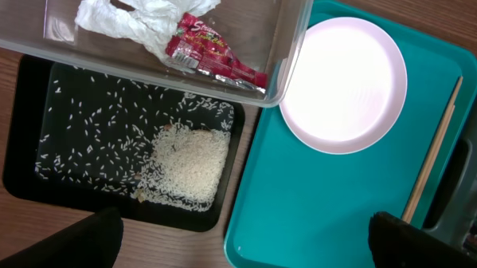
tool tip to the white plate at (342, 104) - 32.2 centimetres.
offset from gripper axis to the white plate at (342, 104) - 13.9 centimetres right / 5.9 centimetres down.
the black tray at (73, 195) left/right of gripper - Left.
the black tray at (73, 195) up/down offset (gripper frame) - 16.6 centimetres down.
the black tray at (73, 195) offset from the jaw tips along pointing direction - 20.7 centimetres.
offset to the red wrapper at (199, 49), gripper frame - 5.9 centimetres left / 2.0 centimetres up / 26.4 centimetres forward.
